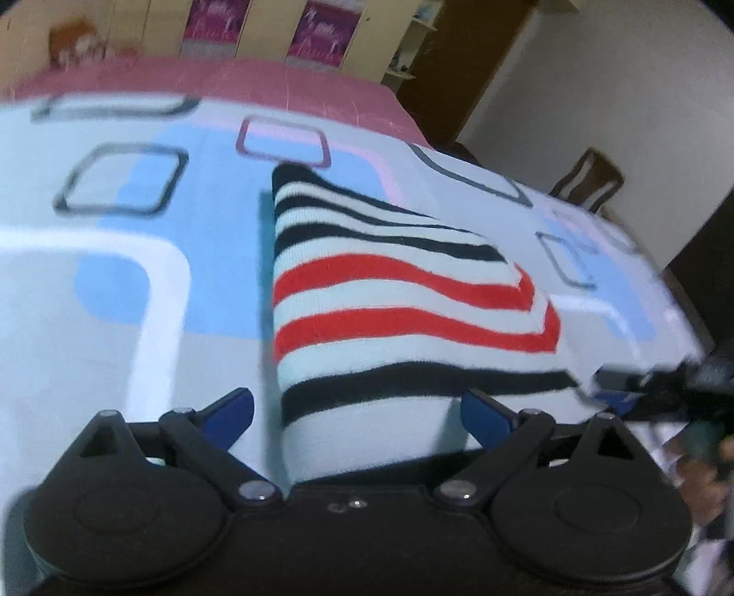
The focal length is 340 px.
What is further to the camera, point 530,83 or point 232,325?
point 530,83

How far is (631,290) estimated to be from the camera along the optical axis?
1.728 feet

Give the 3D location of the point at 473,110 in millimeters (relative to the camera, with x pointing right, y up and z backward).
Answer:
(1176, 2067, -2949)

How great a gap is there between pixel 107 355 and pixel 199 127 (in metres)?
0.30

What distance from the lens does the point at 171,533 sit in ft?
0.14

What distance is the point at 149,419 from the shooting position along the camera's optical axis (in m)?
0.14

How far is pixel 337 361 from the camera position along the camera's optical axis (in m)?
0.17

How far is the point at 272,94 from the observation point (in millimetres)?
1083

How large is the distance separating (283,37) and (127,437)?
2.52 metres

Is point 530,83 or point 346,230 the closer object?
point 346,230

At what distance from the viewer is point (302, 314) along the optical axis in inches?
7.20

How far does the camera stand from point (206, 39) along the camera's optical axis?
153.7 centimetres

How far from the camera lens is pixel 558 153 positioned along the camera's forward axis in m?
2.13

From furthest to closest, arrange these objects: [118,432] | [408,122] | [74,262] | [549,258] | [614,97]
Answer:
[614,97], [408,122], [549,258], [74,262], [118,432]

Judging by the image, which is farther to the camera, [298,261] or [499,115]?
[499,115]

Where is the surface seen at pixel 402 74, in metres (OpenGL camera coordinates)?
(0.352, 1.942, -2.297)

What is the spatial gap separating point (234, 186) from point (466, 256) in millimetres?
206

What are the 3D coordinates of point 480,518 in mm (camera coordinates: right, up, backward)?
(23, -38, -52)

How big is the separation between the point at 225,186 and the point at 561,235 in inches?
21.20

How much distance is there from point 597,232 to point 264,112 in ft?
2.46

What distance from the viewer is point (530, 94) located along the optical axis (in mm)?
2319

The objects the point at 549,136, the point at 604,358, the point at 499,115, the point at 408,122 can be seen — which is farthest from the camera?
the point at 499,115

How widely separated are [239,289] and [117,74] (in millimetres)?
1686
